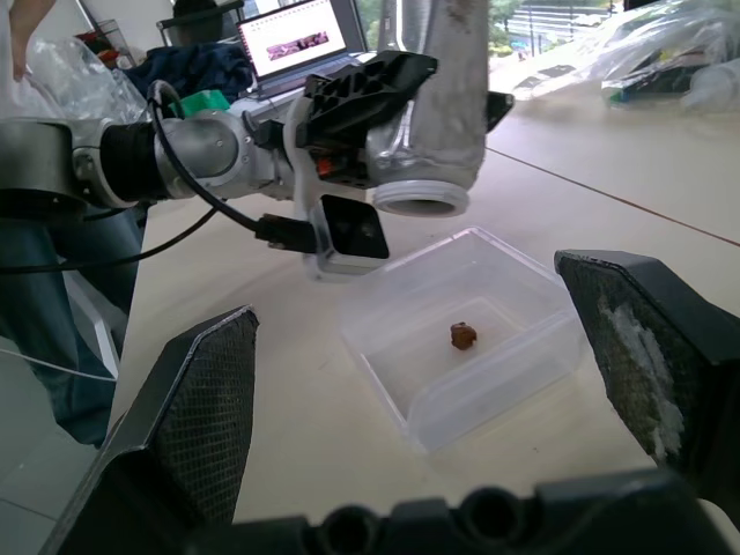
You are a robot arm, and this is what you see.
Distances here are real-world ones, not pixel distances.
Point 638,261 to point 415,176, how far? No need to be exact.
15 cm.
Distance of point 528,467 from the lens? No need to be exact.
20 cm.
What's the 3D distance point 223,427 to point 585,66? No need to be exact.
61 cm.
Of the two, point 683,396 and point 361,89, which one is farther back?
Point 361,89.
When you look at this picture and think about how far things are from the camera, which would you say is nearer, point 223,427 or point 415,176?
Point 223,427.
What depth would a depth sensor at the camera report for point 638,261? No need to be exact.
8 cm.
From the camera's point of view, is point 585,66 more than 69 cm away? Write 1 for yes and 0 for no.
0
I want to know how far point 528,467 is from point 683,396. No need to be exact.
15 cm.
